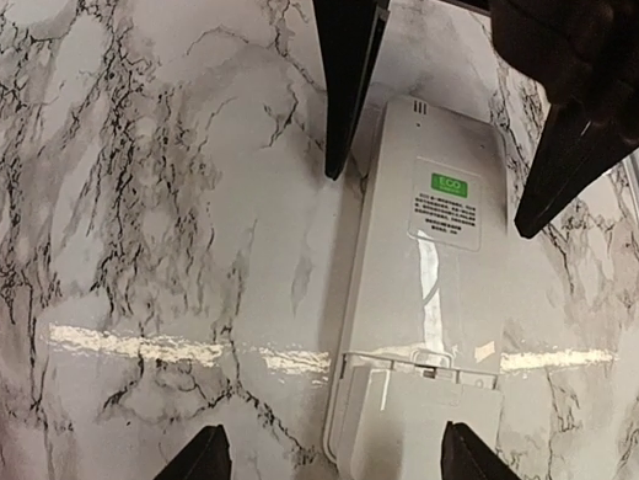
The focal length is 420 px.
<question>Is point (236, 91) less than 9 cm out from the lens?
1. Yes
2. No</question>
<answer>2. No</answer>
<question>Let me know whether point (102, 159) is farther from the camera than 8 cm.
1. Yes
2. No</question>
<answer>1. Yes</answer>
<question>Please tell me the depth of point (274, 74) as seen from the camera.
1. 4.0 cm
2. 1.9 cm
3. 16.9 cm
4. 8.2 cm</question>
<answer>3. 16.9 cm</answer>
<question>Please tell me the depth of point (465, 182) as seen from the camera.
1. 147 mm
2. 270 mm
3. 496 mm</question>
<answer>1. 147 mm</answer>
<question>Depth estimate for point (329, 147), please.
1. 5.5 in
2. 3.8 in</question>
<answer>1. 5.5 in</answer>
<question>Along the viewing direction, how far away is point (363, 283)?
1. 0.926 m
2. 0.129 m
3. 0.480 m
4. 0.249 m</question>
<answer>2. 0.129 m</answer>
